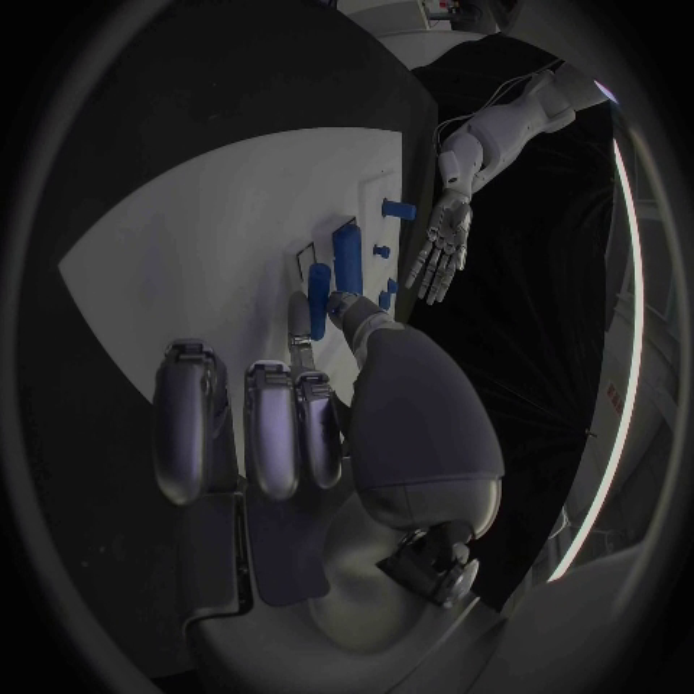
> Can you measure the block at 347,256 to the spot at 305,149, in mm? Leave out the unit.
76
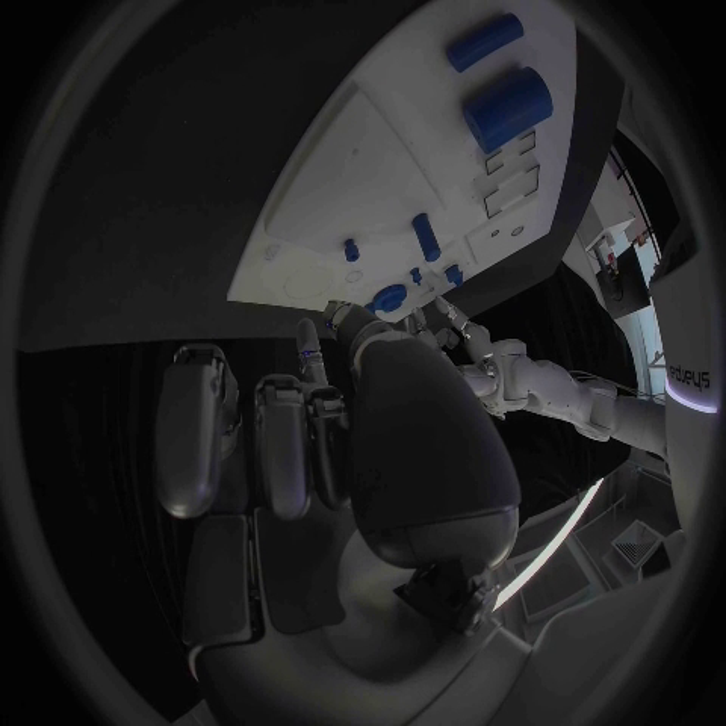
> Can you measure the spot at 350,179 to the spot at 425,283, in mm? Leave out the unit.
257
